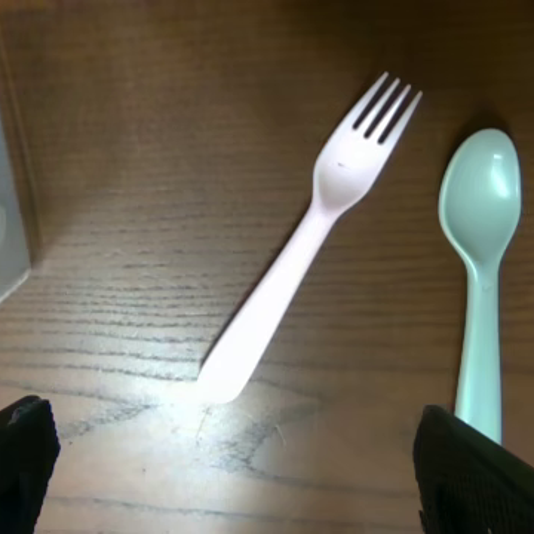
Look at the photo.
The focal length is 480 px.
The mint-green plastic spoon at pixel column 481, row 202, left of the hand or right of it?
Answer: right
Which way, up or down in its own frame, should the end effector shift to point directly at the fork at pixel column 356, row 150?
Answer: up
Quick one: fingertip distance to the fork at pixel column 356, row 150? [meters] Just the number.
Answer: 0.142
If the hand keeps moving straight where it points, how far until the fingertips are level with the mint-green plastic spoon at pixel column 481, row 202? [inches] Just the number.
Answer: 4.7
